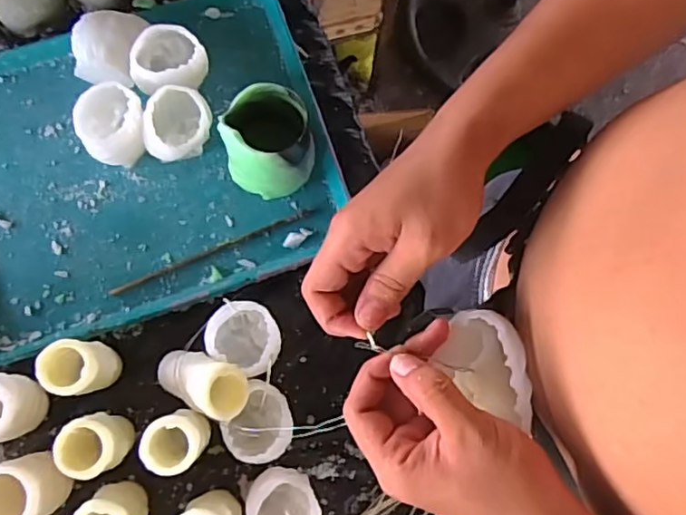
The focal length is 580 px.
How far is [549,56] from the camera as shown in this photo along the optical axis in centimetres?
33.6

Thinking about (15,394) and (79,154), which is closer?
(15,394)

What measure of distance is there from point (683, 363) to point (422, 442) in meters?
0.134

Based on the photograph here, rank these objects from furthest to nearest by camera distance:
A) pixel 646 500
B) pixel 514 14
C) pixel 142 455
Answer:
pixel 514 14, pixel 142 455, pixel 646 500

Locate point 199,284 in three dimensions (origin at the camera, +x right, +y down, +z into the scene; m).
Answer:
(-0.158, 0.029, 0.632)

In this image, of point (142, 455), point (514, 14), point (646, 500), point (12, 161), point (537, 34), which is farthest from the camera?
point (514, 14)

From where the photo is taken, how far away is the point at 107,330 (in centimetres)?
61.0

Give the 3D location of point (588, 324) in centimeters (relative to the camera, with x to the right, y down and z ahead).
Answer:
(12.8, 3.5, 30.9)

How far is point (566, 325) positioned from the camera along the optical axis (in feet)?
1.057

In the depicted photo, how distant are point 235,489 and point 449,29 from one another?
116.0 cm

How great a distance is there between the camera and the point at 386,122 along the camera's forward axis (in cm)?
108.9

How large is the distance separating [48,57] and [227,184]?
0.258 m

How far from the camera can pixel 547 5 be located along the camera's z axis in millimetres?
345

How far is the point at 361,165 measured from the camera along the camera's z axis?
0.669 meters

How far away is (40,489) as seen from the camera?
51.1 centimetres

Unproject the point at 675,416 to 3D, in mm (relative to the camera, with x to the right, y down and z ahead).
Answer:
(150, 72, 269)

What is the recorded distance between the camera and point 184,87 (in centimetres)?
59.5

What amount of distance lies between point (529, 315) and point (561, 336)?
0.031 meters

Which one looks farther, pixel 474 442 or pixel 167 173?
pixel 167 173

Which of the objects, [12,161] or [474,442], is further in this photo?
[12,161]

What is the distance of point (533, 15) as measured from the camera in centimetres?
34.5

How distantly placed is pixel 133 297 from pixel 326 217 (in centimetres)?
23.0

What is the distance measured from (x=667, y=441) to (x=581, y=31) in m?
0.222
